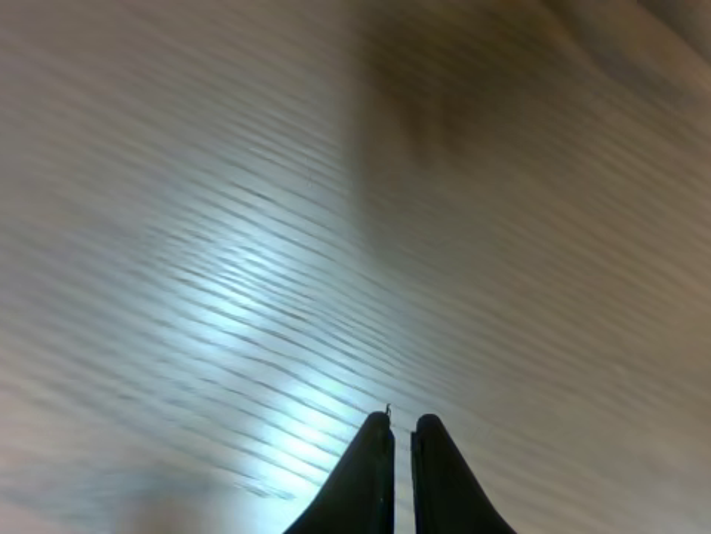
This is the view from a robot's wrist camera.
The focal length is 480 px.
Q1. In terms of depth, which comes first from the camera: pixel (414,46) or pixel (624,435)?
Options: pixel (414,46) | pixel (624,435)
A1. pixel (414,46)

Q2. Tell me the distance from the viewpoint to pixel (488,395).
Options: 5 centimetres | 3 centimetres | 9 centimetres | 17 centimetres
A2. 17 centimetres

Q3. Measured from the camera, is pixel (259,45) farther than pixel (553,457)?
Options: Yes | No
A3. No

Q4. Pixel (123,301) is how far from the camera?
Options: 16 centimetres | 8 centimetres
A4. 16 centimetres

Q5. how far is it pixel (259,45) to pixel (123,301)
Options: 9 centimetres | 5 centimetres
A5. 9 centimetres

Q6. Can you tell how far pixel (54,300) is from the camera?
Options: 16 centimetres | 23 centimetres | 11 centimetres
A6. 16 centimetres

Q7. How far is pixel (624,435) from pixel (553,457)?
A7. 3 centimetres

